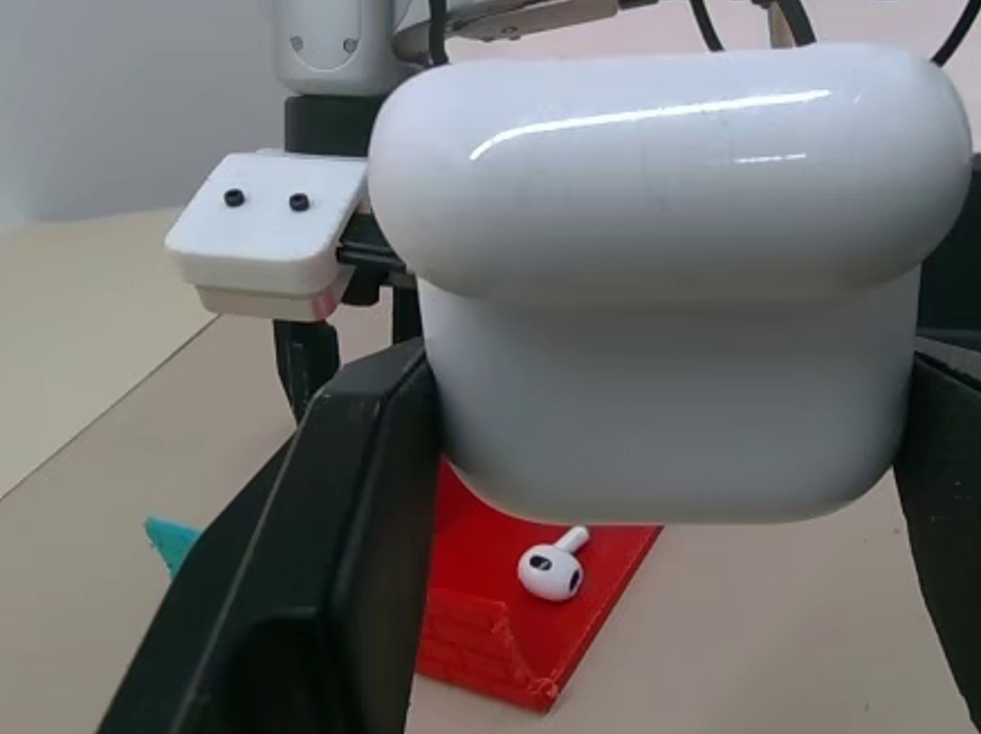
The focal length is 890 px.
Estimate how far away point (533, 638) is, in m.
0.239
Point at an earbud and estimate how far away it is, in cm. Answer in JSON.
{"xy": [548, 571], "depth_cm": 25.0}
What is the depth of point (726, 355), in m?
0.085
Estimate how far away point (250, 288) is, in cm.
23.3
